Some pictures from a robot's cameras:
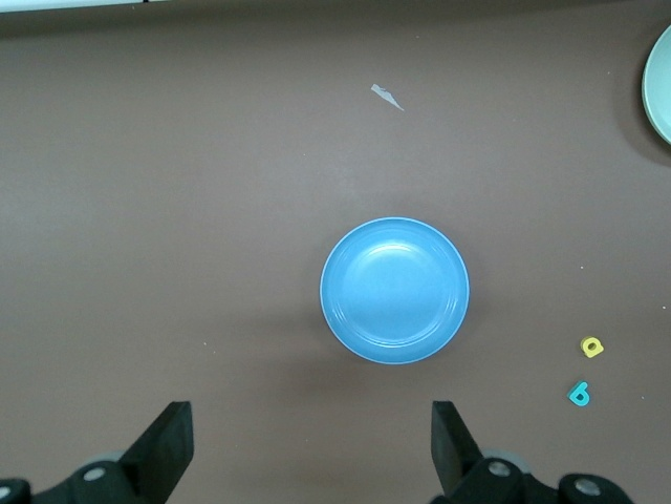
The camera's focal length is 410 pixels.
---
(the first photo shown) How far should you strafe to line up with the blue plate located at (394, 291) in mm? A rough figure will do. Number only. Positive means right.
86
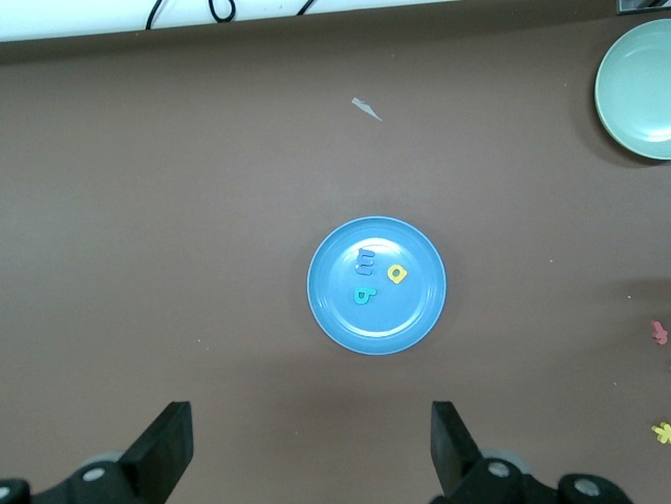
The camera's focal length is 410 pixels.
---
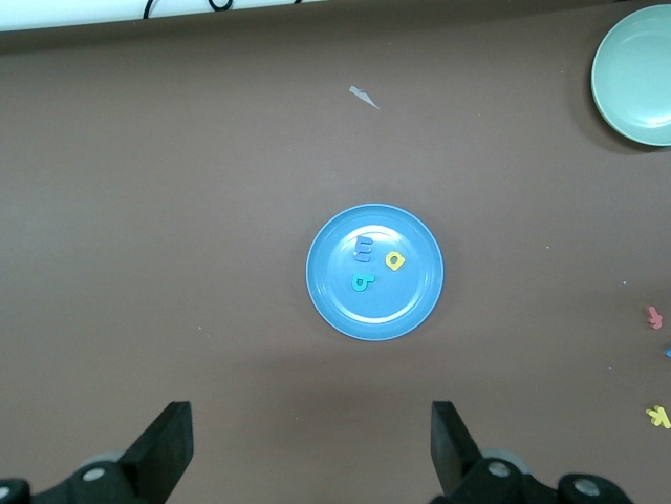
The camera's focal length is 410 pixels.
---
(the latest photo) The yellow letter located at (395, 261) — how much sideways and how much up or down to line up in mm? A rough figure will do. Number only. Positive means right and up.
(93, 16)
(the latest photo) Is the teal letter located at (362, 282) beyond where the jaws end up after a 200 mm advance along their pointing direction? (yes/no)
yes
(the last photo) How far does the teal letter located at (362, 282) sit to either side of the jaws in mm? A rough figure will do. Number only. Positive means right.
44
